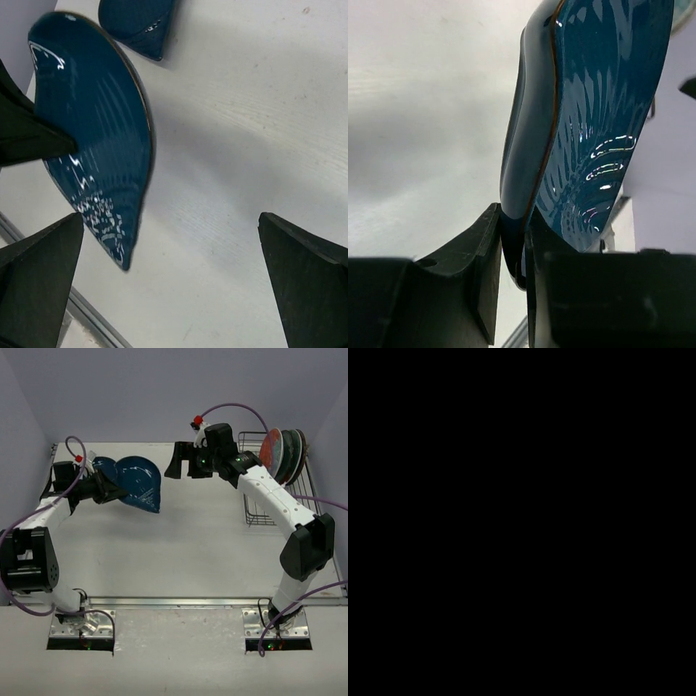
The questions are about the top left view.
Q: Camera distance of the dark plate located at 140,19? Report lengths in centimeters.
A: 43.2
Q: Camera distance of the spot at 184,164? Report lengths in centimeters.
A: 42.3
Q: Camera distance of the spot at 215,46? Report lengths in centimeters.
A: 40.6
